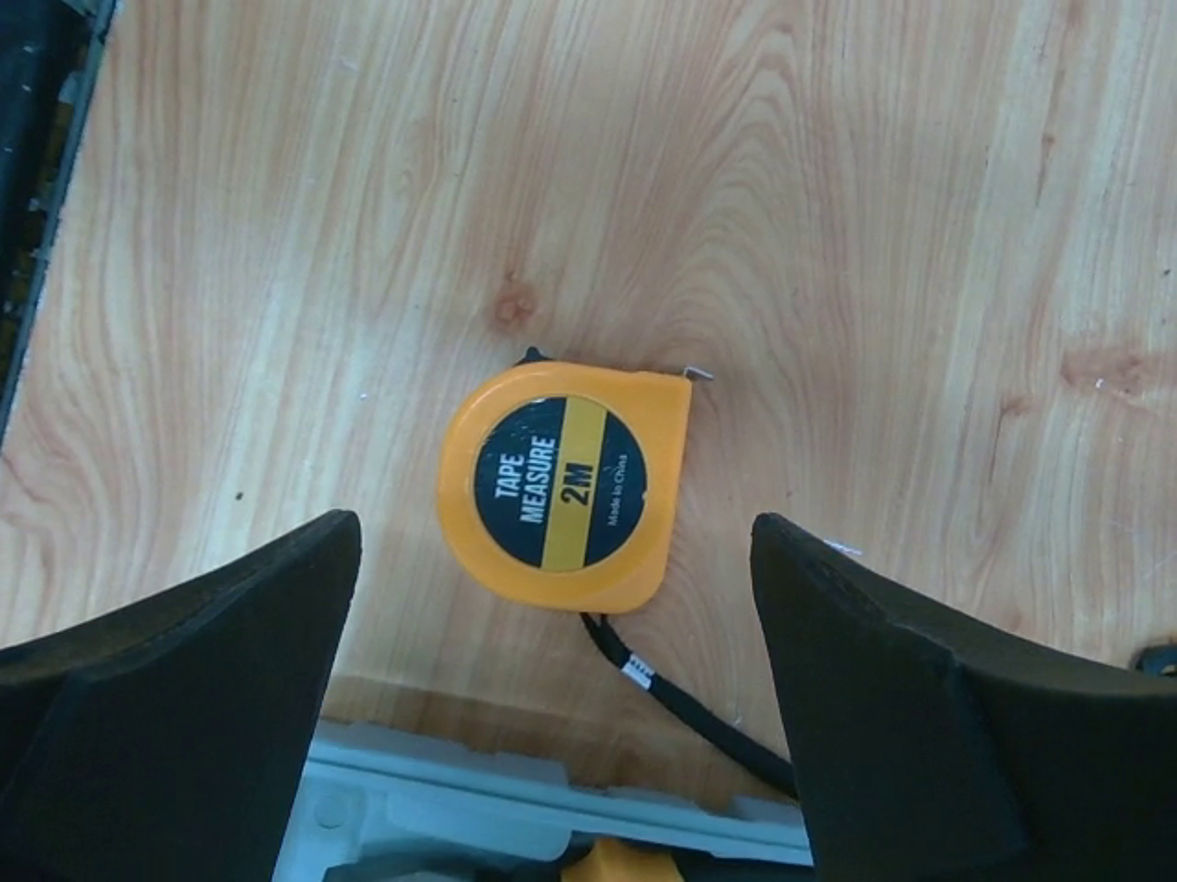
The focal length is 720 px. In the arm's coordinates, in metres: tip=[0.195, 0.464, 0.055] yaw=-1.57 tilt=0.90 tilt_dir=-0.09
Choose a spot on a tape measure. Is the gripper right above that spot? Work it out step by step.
Tape measure: at (561, 482)
Where the gripper would land: (547, 522)
Offset right in the image ≈ 0.003 m
Offset up in the image ≈ 0.009 m
Image right, in the arm's axes = (cos(yaw), sin(yaw)) = (cos(-1.57), sin(-1.57)) = (0.001, -1.000)
Image up, in the arm's axes = (-sin(yaw), cos(yaw)) = (1.000, 0.001)
Move = offset right · image right + offset up · image up = 0.003 · (0.001, -1.000) + 0.009 · (1.000, 0.001) = (0.009, -0.003) m
Target = tip + move = (0.195, 0.464) + (0.009, -0.003) = (0.204, 0.461) m
Length of the move = √(0.009² + (-0.003)²) = 0.009 m
Lined up (within 0.02 m)? 0.009 < 0.02, so yes
